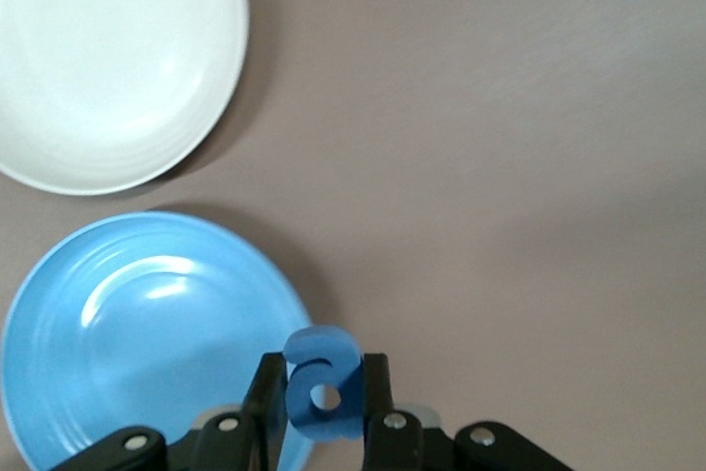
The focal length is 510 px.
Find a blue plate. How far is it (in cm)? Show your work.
Location: (145, 321)
Endpoints: (4, 409), (260, 255)
Size in the image = sqrt((260 - 4)^2 + (409 - 255)^2) = 299 px
Real size: about 19.5 cm
Distance = focal length * real size / size in the image = 510 * 19.5 / 299 = 33.3 cm
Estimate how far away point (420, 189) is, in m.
0.314
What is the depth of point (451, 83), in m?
0.309
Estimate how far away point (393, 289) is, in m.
0.319
